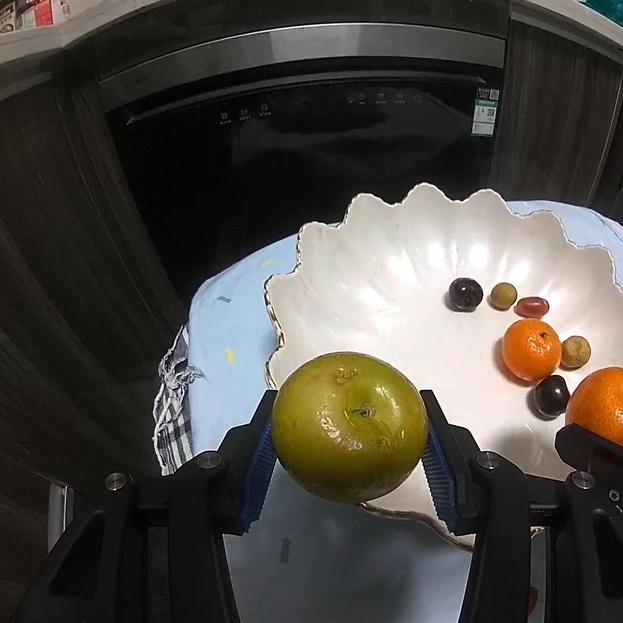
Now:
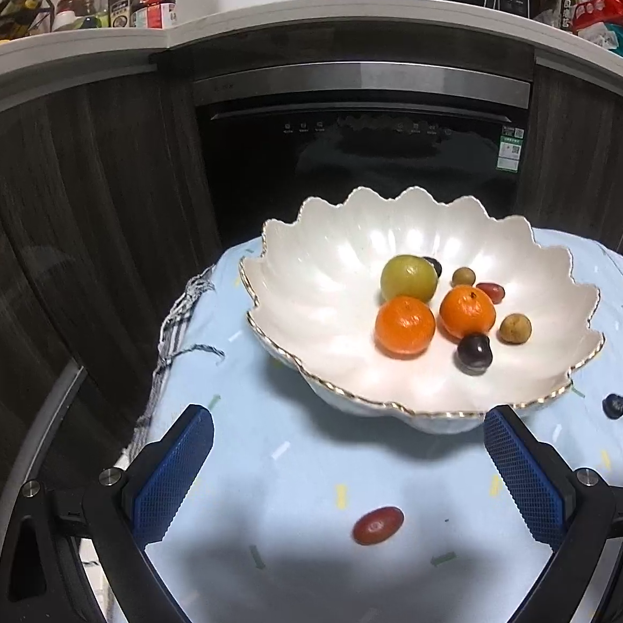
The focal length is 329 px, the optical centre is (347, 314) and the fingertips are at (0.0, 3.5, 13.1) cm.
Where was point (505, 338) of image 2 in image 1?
[568, 366]
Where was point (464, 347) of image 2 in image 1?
[541, 394]
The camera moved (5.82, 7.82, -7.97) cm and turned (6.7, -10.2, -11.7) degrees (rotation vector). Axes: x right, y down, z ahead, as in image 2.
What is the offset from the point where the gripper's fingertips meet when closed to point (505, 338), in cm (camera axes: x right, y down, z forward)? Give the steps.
Same point in image 1: (568, 366)
Lens distortion: too large to triangulate
Depth ≈ 24.8 cm
Right of the camera ≈ 13.0 cm
Down from the camera ≈ 2.0 cm
Offset = (right, down, depth) - fingertips = (13.0, 2.0, 24.8) - (0.0, 3.5, 13.1) = (13.0, -1.5, 11.7) cm
Between the fingers? no
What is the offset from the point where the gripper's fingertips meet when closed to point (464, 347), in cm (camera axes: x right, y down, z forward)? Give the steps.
Same point in image 1: (541, 394)
Lens distortion: too large to triangulate
Depth ≈ 22.9 cm
Right of the camera ≈ 8.6 cm
Down from the camera ≈ 2.4 cm
Offset = (right, down, depth) - fingertips = (8.6, 2.4, 22.9) - (0.0, 3.5, 13.1) = (8.6, -1.1, 9.8) cm
Between the fingers? no
